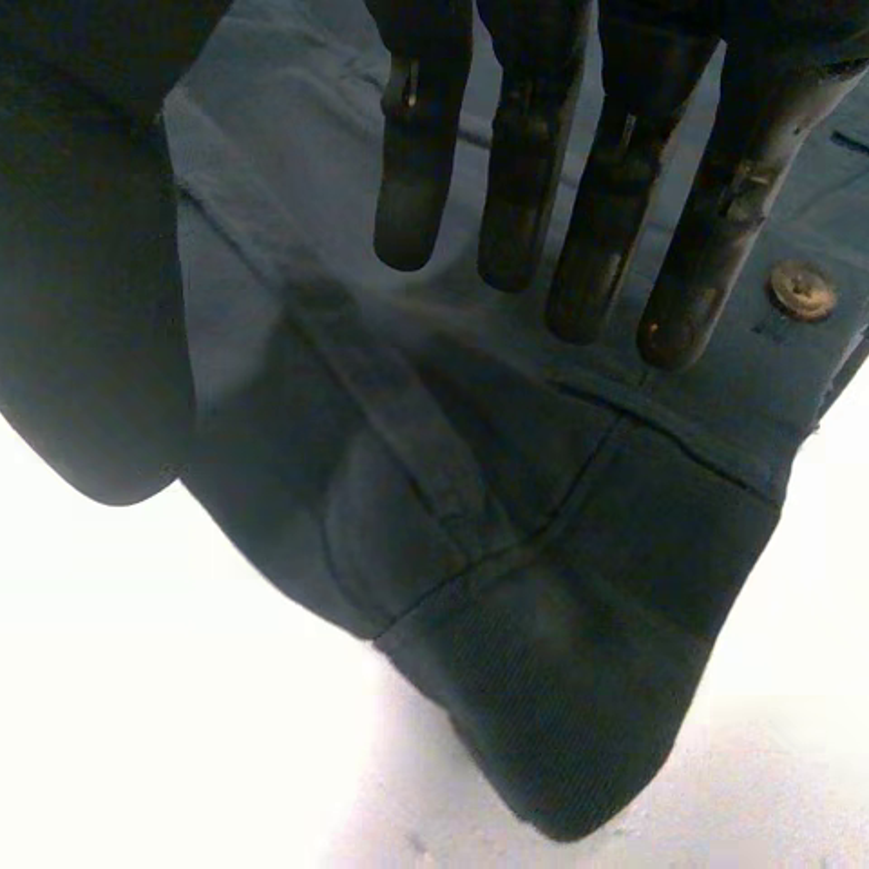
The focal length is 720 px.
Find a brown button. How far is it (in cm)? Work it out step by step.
Location: (804, 290)
Edge pixels: (774, 268), (828, 313)
Size in pixels = √((828 - 774)² + (313 - 268)²) = 70 px
Actual size ≈ 1.9 cm
Distance from the camera = focal length · actual size / size in pixels = 720 · 1.9 / 70 = 19.5 cm
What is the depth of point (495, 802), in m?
0.123
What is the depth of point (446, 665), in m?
0.128
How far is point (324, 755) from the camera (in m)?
0.128
